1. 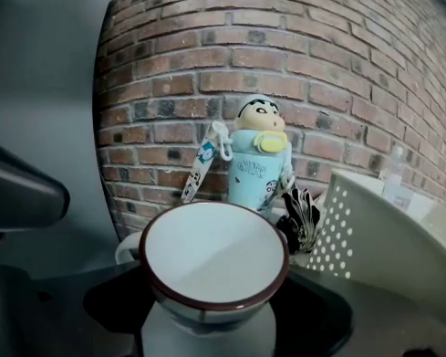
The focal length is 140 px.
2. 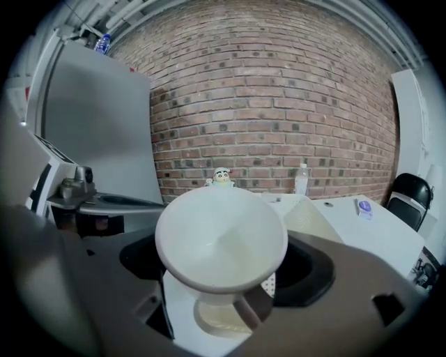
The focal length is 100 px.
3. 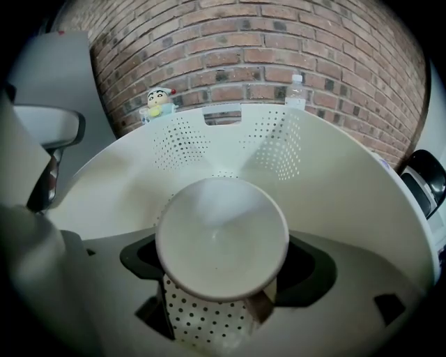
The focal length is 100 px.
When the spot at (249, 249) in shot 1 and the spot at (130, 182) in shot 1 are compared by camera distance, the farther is the spot at (130, 182) in shot 1.
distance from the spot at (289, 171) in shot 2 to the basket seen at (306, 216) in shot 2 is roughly 28.9 cm
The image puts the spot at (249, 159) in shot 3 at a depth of 21.8 cm.
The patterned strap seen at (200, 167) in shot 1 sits 21.0 cm from the camera.
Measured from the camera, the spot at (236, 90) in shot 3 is 28.6 cm away.
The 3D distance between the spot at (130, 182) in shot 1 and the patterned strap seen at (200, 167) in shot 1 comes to 30.8 cm.
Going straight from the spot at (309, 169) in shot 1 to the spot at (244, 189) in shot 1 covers 22.9 cm.
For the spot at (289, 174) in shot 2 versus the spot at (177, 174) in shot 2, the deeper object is the spot at (177, 174) in shot 2.
